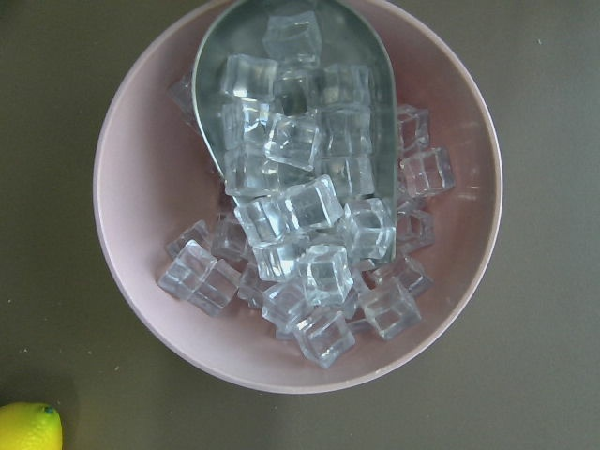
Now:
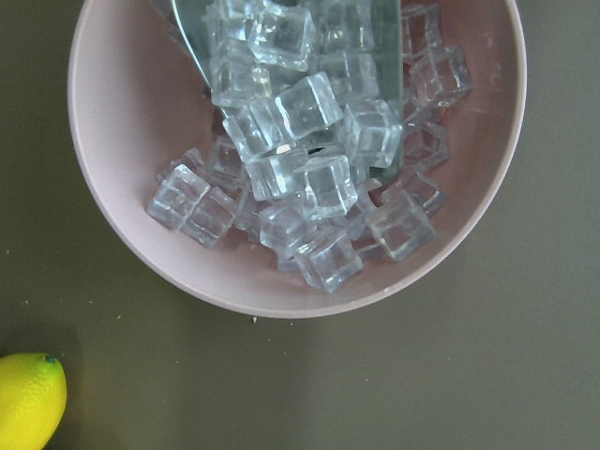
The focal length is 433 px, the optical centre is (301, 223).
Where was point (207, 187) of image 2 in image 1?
[214, 261]
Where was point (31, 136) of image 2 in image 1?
[39, 191]
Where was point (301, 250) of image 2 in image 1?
[300, 327]
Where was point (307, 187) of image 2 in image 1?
[309, 274]
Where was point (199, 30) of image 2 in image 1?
[215, 125]
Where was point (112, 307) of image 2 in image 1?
[110, 357]
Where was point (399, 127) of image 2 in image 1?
[393, 228]
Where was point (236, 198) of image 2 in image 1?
[241, 272]
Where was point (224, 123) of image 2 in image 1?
[235, 210]
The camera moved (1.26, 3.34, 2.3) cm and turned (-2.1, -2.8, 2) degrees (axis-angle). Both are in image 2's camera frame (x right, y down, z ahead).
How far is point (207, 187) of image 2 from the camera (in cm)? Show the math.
Match in image 1: (214, 261)
Lens distortion: small
Corrected for the turn = (214, 261) rotated by (2.1, 2.8, -2) degrees = (237, 247)
Parallax in y = 247 - 187 = 60 px
Pixels from centre = 247 - 223 = 24 px
Depth = (focal length * move down - pixels from centre * move ahead) / parallax = (433 * 3.34 - 24 * 2.3) / 60 = (1446.22 - 55.2) / 60 = 1391.02 / 60 = 23.2 cm
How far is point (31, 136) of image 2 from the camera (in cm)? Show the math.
Match in image 1: (39, 191)
Lens distortion: small
Corrected for the turn = (39, 191) rotated by (2.1, 2.8, -2) degrees = (65, 185)
Parallax in y = 185 - 136 = 49 px
Pixels from centre = 185 - 223 = -38 px
Depth = (focal length * move down - pixels from centre * move ahead) / parallax = (433 * 3.34 - (-38) * 2.3) / 49 = (1446.22 - (-87.4)) / 49 = 1533.62 / 49 = 31.3 cm
